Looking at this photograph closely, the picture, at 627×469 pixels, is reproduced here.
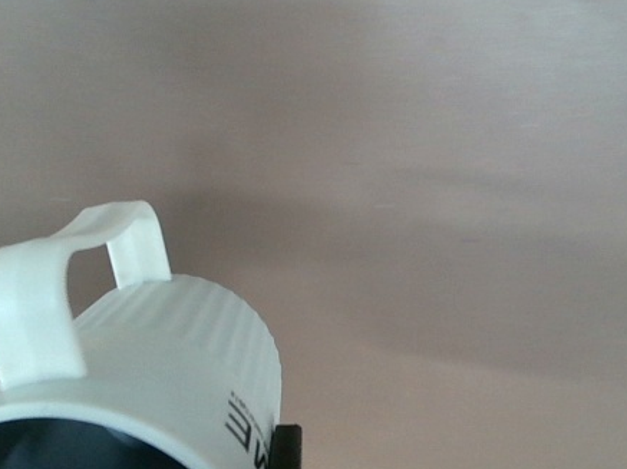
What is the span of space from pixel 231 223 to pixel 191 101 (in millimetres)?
67

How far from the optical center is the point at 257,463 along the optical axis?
128mm

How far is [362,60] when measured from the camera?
10.51 inches

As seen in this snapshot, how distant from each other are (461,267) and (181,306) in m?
0.18

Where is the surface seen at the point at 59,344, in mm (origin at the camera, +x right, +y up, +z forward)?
(-54, -23, 115)

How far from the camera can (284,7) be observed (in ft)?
0.86

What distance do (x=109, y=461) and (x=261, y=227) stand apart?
0.15 metres

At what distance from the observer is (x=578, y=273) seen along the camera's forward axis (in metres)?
0.29

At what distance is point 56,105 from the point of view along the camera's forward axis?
0.961ft

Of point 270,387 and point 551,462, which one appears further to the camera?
point 551,462

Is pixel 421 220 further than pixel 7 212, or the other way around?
pixel 7 212

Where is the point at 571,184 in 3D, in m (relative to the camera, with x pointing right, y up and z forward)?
(0.127, 0.025, 0.275)

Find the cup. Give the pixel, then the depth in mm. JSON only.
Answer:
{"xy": [145, 362], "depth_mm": 128}

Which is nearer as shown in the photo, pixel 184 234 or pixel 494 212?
pixel 494 212

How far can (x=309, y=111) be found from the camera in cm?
27.8

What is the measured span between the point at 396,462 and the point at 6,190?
11.30 inches

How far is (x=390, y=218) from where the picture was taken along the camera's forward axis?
0.29m

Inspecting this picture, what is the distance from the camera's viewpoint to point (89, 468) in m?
0.18
